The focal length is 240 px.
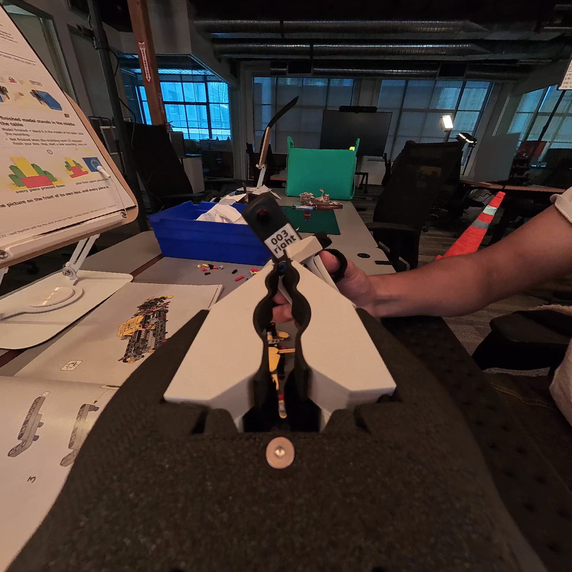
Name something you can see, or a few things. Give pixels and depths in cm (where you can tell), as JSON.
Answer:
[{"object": "small blue pin", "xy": [281, 267]}, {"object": "blue bin", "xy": [201, 235], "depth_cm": 56.0}]

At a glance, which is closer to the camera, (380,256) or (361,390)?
(361,390)

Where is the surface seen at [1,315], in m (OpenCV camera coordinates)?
(-0.441, 0.046, 0.372)

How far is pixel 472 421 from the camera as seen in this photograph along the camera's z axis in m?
0.237

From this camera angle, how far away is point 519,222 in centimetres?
329.2

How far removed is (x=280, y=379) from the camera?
0.291 meters

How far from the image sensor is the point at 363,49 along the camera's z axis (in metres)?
4.592

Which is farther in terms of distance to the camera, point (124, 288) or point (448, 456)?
point (124, 288)

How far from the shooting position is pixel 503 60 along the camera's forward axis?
16.310 ft

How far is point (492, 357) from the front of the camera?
50.8 cm

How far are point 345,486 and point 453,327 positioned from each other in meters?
1.827

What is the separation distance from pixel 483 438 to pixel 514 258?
26.6 centimetres

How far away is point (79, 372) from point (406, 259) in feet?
4.147

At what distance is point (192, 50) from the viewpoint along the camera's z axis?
173.24 inches

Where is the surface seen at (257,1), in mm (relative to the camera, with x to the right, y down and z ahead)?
(-478, -4736, 3992)

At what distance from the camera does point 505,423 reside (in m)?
0.237

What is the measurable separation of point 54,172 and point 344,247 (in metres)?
0.634

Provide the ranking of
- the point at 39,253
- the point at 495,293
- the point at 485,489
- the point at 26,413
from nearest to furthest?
the point at 485,489 < the point at 26,413 < the point at 39,253 < the point at 495,293
